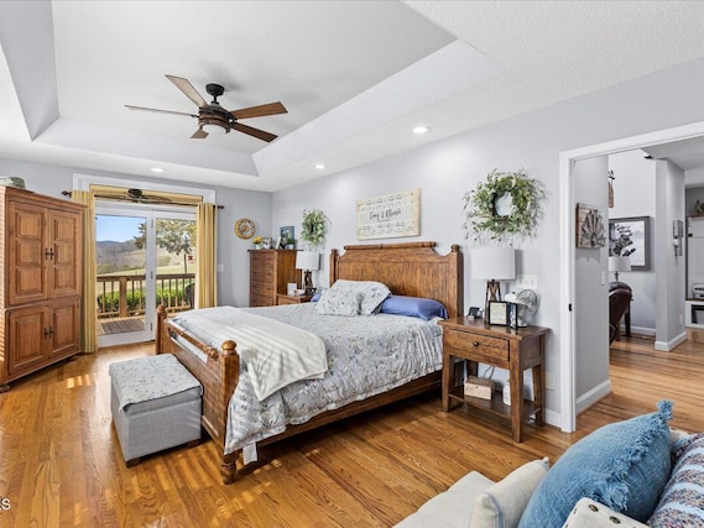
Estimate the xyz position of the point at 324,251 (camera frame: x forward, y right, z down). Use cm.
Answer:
(529, -41, -18)

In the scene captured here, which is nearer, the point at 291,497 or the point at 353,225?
the point at 291,497

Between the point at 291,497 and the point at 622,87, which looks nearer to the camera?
the point at 291,497

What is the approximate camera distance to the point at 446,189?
365 centimetres

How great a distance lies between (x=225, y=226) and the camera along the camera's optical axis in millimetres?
5925

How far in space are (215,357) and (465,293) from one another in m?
2.37

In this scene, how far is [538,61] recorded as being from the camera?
2.27 meters

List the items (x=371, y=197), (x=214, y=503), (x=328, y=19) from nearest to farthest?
(x=214, y=503) → (x=328, y=19) → (x=371, y=197)

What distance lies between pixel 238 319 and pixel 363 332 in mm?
1049

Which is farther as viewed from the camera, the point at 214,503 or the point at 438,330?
the point at 438,330

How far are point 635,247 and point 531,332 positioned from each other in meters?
4.87

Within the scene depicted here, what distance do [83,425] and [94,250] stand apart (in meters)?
2.87

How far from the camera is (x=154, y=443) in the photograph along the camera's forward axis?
2.27m

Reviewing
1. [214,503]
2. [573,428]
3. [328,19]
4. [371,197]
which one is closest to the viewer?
[214,503]

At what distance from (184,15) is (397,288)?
120 inches

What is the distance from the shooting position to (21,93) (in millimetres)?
2743

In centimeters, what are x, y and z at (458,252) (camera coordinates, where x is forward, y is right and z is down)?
(348, 102, -11)

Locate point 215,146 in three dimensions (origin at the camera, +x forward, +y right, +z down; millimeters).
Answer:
(4808, -1846, -1592)

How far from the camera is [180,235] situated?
559 cm

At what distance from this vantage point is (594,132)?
8.76 ft

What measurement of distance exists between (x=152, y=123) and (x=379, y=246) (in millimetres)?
2913

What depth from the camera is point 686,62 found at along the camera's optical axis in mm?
2287

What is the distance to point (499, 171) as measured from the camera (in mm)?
3205
